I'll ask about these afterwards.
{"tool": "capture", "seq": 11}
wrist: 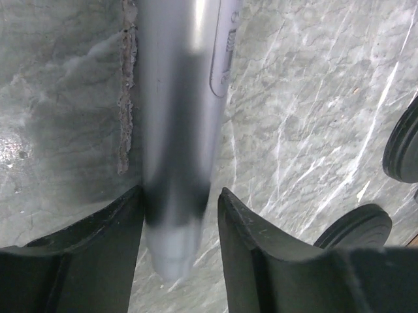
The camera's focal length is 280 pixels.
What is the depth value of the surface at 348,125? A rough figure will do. 21cm
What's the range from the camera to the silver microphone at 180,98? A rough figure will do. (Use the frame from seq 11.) 9cm
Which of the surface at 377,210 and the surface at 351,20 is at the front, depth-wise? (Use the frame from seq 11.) The surface at 351,20
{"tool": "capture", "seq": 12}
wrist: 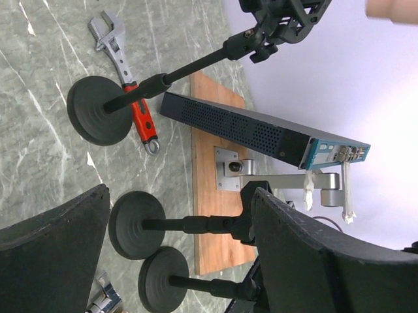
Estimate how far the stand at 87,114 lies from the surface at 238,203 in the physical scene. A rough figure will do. 43cm
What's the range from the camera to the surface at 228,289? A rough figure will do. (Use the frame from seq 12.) 39cm
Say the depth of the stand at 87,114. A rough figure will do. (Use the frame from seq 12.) 40cm
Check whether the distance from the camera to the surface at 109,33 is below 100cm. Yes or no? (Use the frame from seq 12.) Yes
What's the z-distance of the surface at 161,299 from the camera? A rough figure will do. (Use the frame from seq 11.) 21cm
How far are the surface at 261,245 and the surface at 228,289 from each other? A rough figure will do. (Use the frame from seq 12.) 30cm
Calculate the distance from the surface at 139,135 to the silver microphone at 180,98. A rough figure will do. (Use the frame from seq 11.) 5cm
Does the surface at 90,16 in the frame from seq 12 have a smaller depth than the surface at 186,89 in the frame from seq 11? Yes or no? No
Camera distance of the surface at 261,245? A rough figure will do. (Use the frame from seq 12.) 13cm
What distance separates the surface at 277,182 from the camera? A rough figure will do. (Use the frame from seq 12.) 58cm
